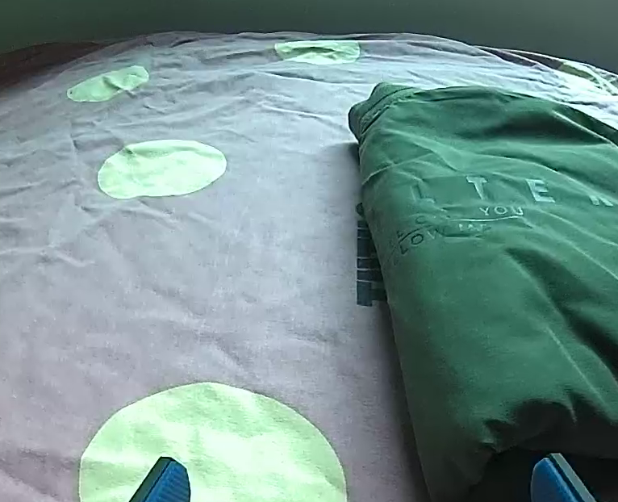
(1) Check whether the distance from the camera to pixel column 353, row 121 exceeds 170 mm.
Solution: Yes
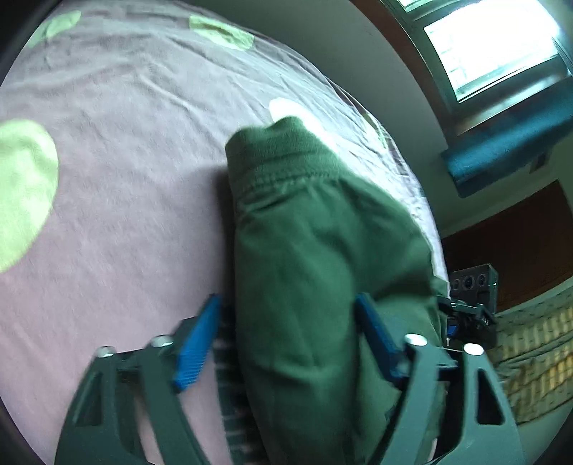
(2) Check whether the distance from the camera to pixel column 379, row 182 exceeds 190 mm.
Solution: Yes
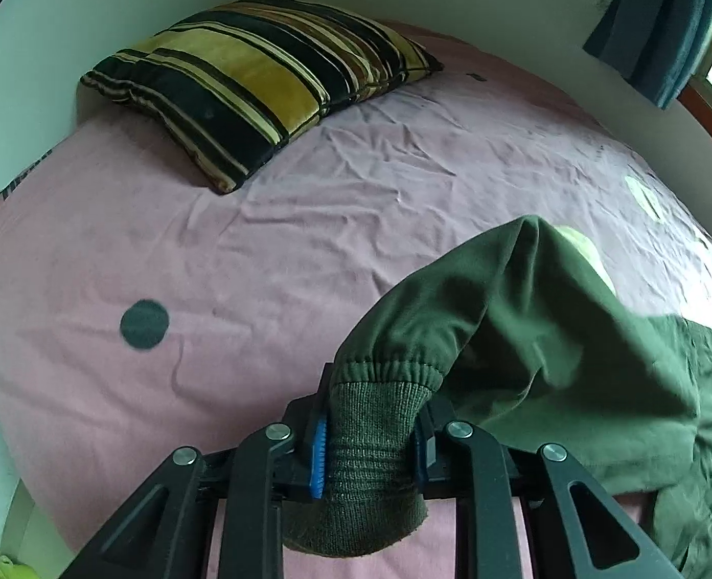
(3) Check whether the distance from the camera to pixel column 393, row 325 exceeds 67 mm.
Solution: Yes
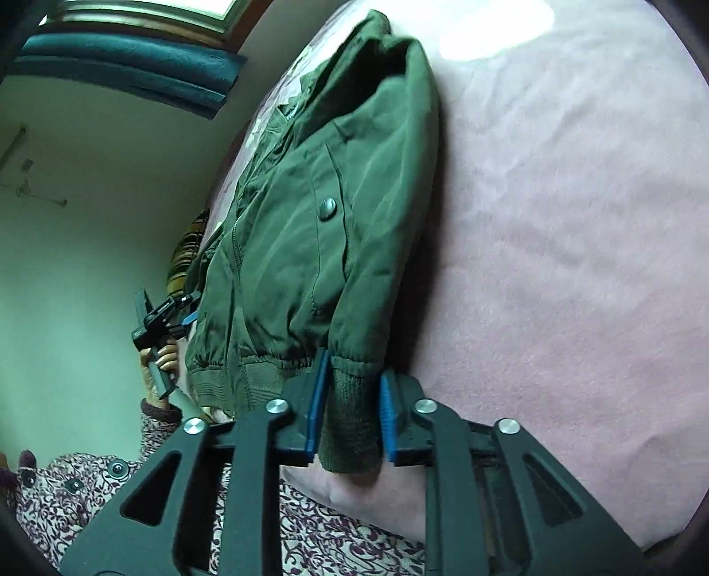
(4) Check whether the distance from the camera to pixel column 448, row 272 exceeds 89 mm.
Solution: Yes
